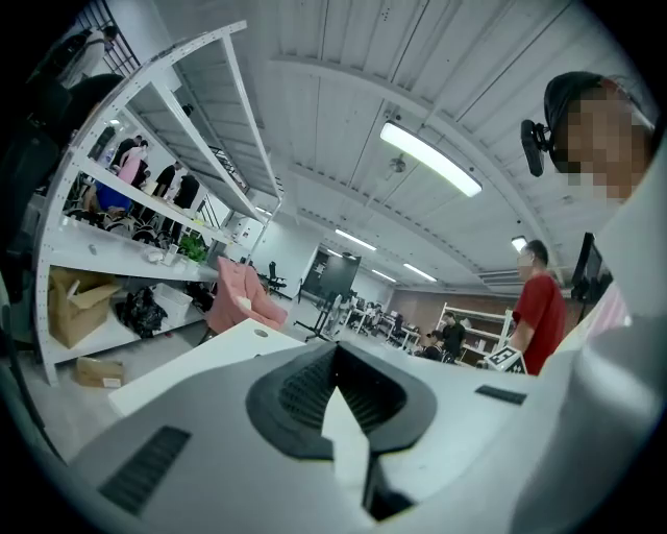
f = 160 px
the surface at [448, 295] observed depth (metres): 4.13
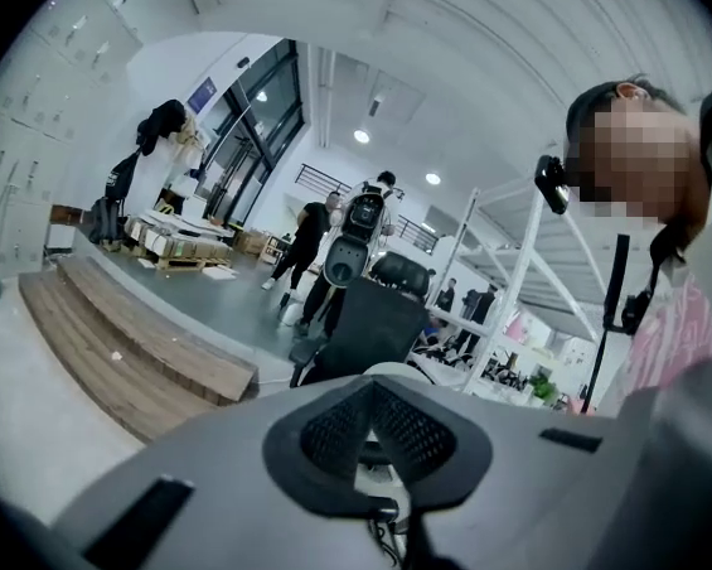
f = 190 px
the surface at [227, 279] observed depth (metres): 2.00
